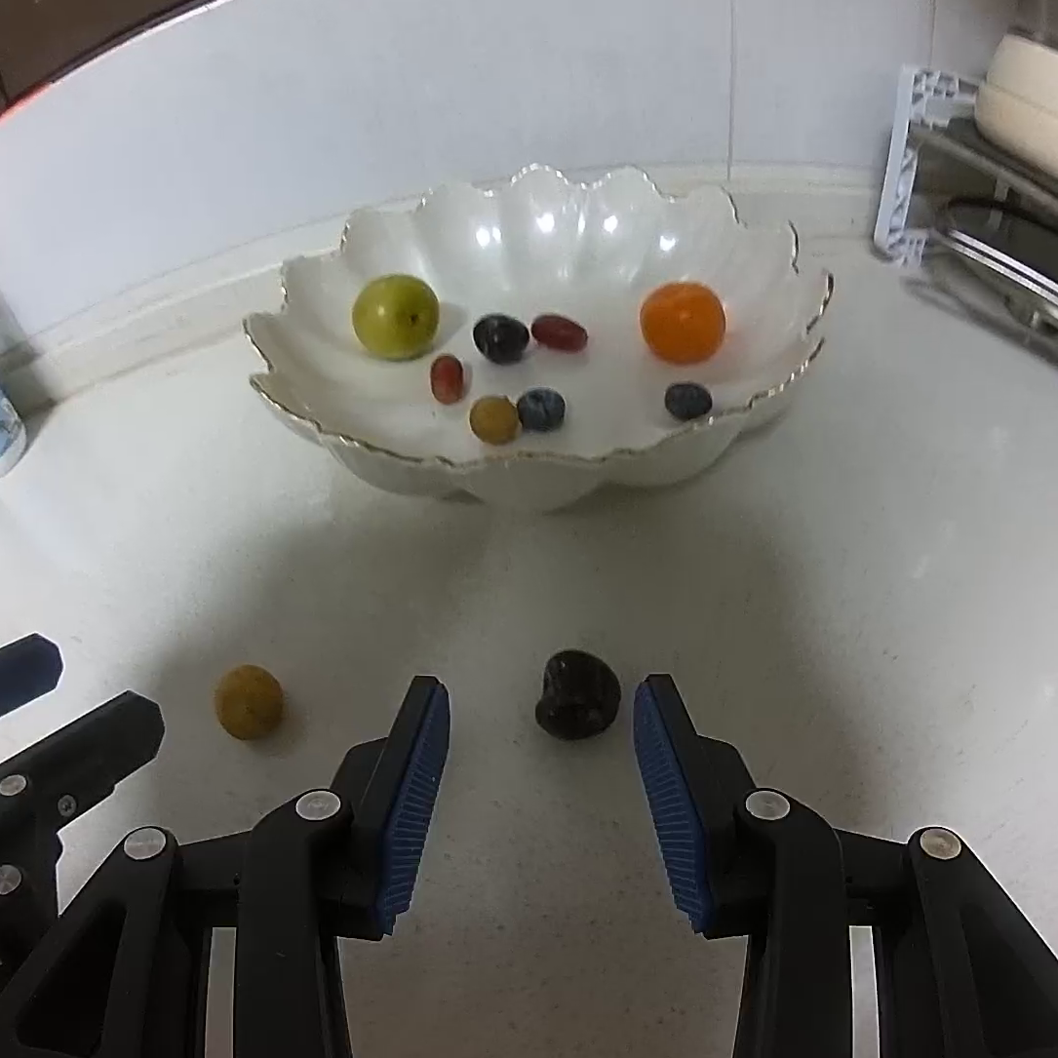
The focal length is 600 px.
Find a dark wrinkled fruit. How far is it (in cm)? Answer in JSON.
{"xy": [578, 706], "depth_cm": 18.2}
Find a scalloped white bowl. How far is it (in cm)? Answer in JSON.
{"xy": [524, 249], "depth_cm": 36.2}
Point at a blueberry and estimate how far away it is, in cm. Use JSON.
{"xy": [686, 403], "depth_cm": 26.2}
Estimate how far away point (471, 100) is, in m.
0.318
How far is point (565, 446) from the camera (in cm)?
26.7
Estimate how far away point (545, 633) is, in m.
0.221
